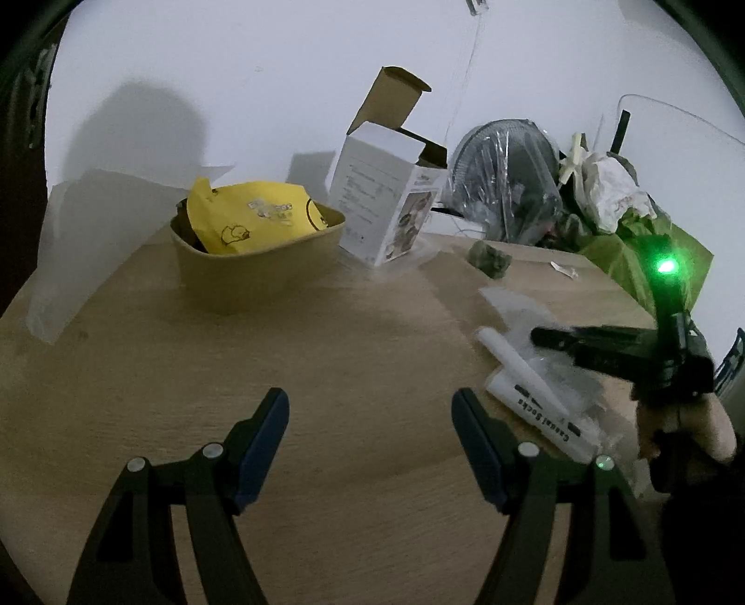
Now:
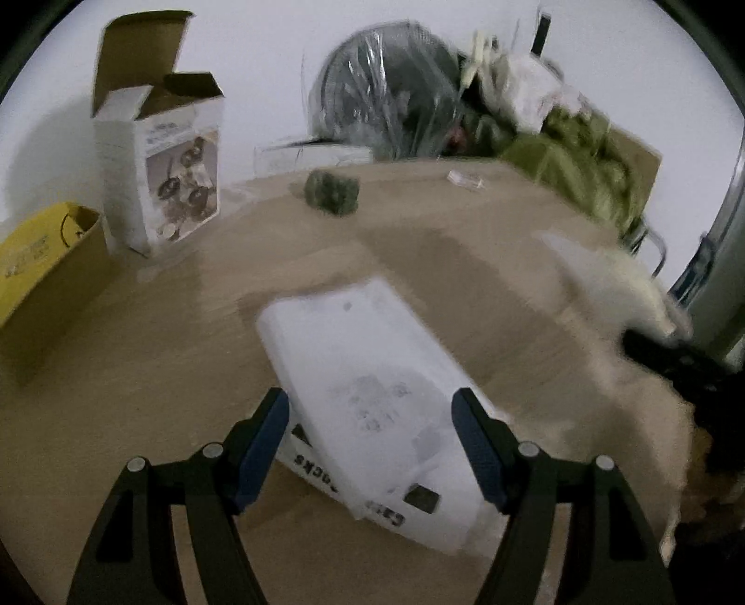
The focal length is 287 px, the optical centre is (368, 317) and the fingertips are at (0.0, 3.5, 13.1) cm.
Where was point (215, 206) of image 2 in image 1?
[411, 244]
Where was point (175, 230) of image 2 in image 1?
[391, 252]
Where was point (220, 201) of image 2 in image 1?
[414, 242]
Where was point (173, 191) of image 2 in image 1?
[405, 223]
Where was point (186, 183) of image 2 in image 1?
[411, 221]
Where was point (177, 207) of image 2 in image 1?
[400, 235]
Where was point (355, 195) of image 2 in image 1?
[506, 267]
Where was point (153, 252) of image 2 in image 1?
[375, 262]
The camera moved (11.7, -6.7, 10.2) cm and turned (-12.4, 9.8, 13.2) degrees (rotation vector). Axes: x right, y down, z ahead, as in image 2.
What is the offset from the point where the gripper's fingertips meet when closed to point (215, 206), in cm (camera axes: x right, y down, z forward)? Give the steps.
In image 1: (411, 244)
Lens distortion: too large to triangulate
Depth by eye ≈ 23.8 cm
Right of the camera ≈ -15.1 cm
Down from the camera ≈ -10.9 cm
From the fingertips = (right, down, depth) − fingertips = (-15.1, -10.9, 23.8) − (0.0, 3.5, 13.1) = (-15.1, -14.4, 10.7) cm
If I closed now, would that point be between the fingertips? no
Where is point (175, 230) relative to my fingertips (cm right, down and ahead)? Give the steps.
In image 1: (391, 252)
Lens distortion: too large to triangulate
Depth by eye ≈ 20.1 cm
Right of the camera ≈ -16.9 cm
Down from the camera ≈ -7.6 cm
From the fingertips = (right, down, depth) − fingertips = (-16.9, -7.6, 20.1) − (0.0, 3.5, 13.1) = (-16.9, -11.1, 7.0) cm
If I closed now, would that point be between the fingertips? no
